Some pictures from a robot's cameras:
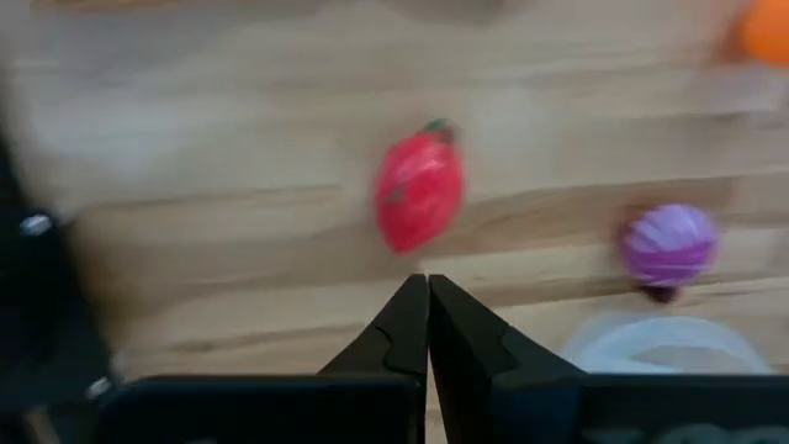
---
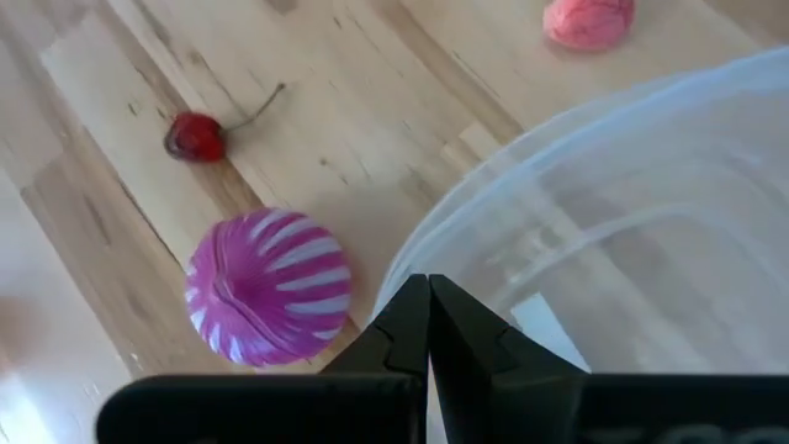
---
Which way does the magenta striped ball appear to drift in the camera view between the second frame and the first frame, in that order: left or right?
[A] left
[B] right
[B]
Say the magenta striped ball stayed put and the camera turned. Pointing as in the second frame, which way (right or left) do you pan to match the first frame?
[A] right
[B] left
[B]
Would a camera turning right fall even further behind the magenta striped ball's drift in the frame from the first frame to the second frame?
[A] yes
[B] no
[A]
